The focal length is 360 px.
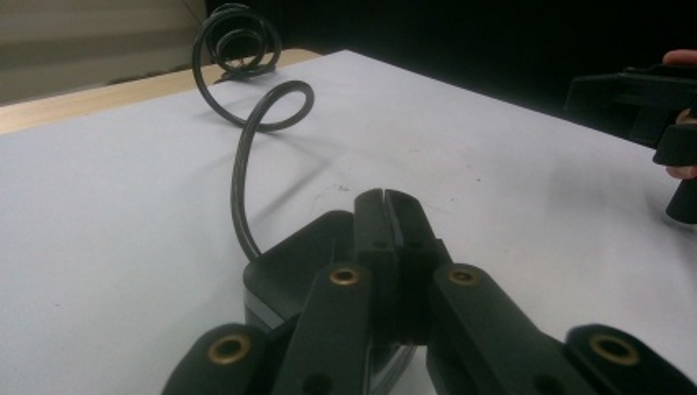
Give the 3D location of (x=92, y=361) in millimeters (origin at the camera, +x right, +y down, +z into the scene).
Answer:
(-107, 69, 148)

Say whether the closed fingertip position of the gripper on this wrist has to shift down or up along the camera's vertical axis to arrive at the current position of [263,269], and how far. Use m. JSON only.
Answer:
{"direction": "down", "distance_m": 0.018}

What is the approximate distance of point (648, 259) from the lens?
25.8 cm

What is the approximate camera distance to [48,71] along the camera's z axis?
3.884 feet

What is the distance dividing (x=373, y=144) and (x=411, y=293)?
0.26 metres

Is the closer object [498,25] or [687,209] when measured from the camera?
[687,209]

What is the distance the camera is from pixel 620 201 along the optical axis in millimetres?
317

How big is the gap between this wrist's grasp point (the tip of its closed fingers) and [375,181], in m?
0.17

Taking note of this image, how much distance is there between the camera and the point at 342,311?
0.06 meters

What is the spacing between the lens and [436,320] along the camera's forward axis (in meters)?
0.08

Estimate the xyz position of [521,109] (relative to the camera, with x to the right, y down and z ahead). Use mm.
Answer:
(230, -117, 471)

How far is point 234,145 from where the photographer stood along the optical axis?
0.30 metres

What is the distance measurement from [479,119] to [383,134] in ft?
0.46

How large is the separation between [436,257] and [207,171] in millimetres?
223

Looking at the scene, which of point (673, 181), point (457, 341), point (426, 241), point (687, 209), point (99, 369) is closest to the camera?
point (457, 341)

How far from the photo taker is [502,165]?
33.8cm

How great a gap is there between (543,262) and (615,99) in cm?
13.6

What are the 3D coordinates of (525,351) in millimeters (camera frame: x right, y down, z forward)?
(27, 23, 54)

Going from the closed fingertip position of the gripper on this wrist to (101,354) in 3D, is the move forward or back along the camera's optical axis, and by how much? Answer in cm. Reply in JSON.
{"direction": "forward", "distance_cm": 3.7}

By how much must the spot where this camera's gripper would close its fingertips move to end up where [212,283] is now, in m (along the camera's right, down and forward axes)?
(-0.081, 0.038, 0.074)

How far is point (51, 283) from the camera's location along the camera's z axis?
6.85 inches

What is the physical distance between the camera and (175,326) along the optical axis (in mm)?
166

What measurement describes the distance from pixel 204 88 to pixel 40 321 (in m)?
0.22

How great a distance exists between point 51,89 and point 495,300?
160.1 cm

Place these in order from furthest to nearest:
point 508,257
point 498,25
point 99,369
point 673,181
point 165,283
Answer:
1. point 498,25
2. point 673,181
3. point 508,257
4. point 165,283
5. point 99,369

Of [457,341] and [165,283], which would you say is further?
[165,283]

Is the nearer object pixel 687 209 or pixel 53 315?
pixel 53 315
